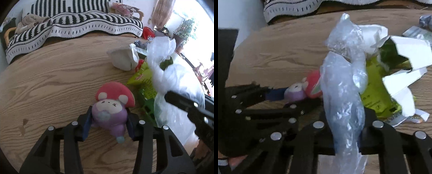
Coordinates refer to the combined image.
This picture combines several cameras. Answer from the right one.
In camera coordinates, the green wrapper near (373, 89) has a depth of 14.2 cm.
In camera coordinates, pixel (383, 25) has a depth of 27.0 cm.
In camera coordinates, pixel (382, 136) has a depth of 7.3 cm.
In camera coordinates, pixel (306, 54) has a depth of 29.0 cm.
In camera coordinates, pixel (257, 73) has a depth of 31.0 cm.
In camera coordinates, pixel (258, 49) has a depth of 39.2 cm.
